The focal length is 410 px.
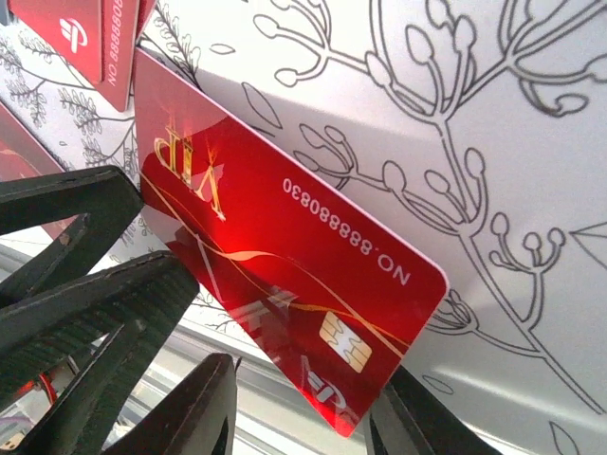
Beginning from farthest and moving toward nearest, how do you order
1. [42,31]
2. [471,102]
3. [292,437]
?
[292,437] → [42,31] → [471,102]

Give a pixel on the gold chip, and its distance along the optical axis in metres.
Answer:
[346, 339], 0.075 metres

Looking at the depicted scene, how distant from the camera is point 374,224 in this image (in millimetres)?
62

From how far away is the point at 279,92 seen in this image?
0.249 feet

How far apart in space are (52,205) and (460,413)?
111mm

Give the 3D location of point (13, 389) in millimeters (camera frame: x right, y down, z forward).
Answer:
(-54, 30, 73)

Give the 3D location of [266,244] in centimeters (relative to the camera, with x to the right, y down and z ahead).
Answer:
(-0.7, 0.3, 8.2)

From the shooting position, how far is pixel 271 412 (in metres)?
0.140

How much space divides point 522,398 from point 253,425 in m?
0.101

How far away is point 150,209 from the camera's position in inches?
4.68

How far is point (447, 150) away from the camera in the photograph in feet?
0.209

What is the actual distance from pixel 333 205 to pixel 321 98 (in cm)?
2.0

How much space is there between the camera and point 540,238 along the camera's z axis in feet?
0.203

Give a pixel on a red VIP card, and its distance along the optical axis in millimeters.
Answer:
(291, 256), 78 millimeters

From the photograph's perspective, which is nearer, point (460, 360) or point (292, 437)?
point (460, 360)

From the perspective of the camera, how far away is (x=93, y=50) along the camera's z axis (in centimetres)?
9.9

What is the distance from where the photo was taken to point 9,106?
143 millimetres

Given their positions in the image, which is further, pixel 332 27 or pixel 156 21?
pixel 156 21

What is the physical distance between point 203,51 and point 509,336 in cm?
7.9
